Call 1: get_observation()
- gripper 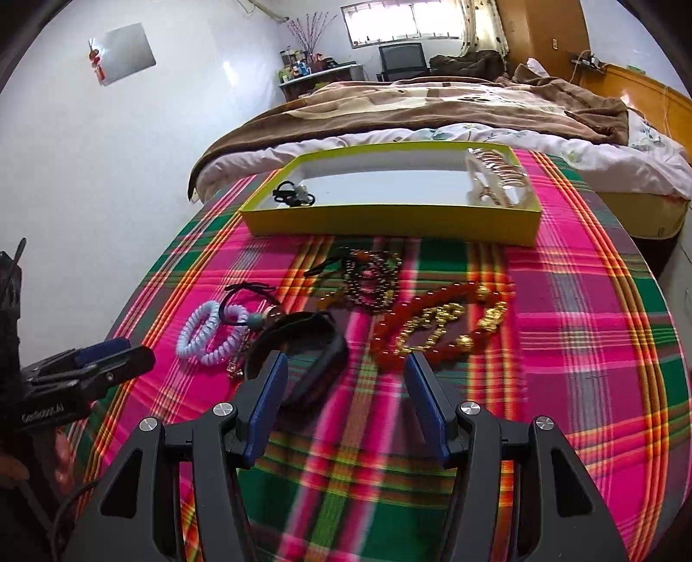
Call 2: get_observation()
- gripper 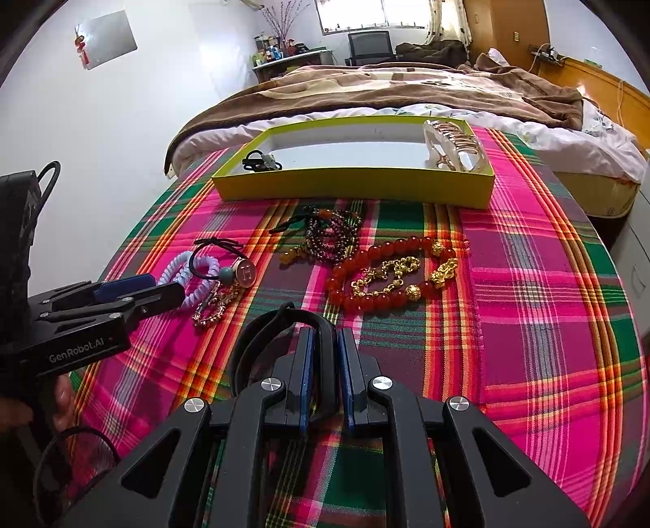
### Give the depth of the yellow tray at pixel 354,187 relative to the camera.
About 203 mm.

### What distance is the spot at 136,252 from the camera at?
About 252 mm.

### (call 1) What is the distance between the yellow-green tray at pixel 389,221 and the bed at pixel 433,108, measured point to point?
About 752 mm.

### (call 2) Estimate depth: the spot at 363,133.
About 292 mm.

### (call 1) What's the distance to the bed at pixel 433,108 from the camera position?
About 676 mm.

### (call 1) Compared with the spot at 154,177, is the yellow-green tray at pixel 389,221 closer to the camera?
Yes.

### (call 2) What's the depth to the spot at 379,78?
About 866 mm.

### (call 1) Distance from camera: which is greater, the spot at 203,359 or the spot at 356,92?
The spot at 356,92.

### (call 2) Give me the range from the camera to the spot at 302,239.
About 194 mm.

